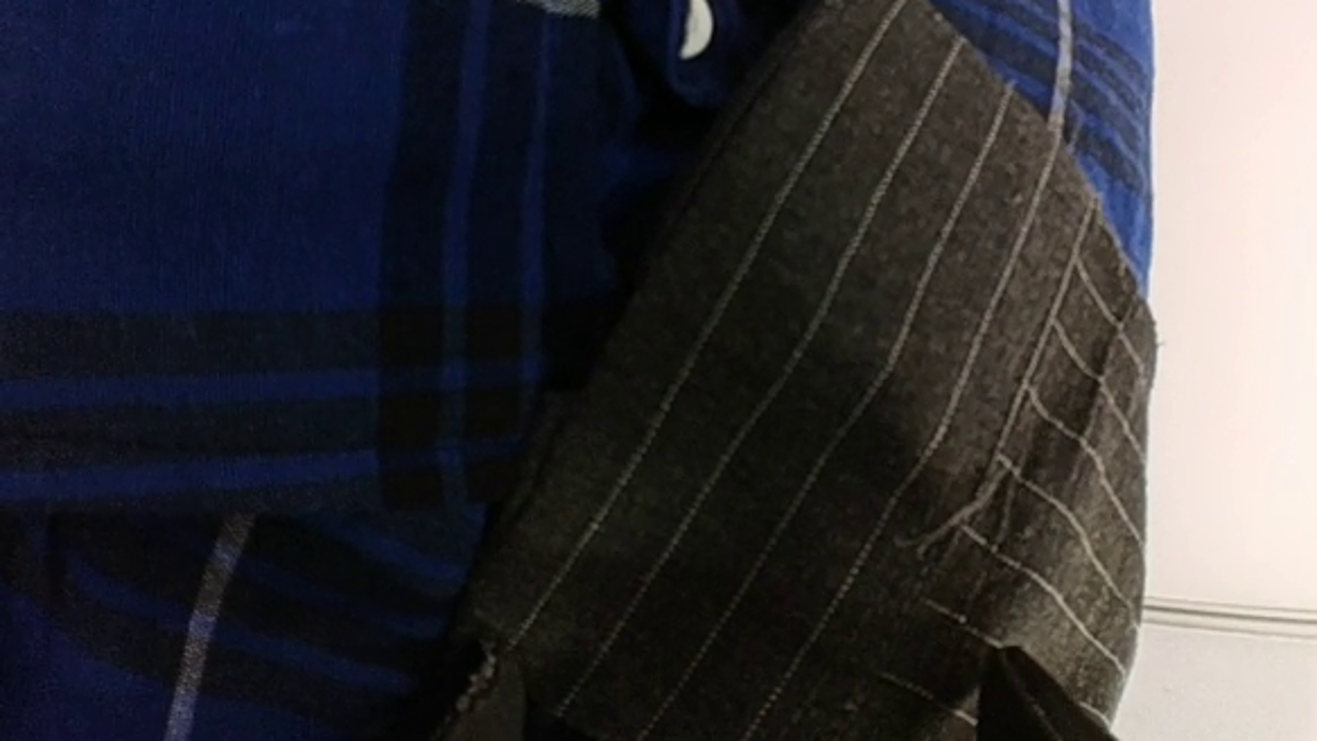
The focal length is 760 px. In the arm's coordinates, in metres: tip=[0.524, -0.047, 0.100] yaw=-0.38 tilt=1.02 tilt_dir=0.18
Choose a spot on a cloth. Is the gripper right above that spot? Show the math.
Cloth: pixel (333, 188)
Where the gripper would land: (750, 690)
Error right in the image ≈ -0.048 m
Error up in the image ≈ 0.061 m
Image right, in the arm's axes = (cos(yaw), sin(yaw)) = (cos(-0.38), sin(-0.38)) = (0.929, -0.371)
Image up, in the arm's axes = (-sin(yaw), cos(yaw)) = (0.371, 0.929)
Move = error right × image right + error up × image up = -0.048 × (0.929, -0.371) + 0.061 × (0.371, 0.929) = (-0.022, 0.074) m
Target = tip + move = (0.524, -0.047) + (-0.022, 0.074) = (0.502, 0.027) m
Length of the move = √((-0.022)² + 0.074²) = 0.077 m
Lined up (within 0.02 m)? 0.077 ≥ 0.02, so no
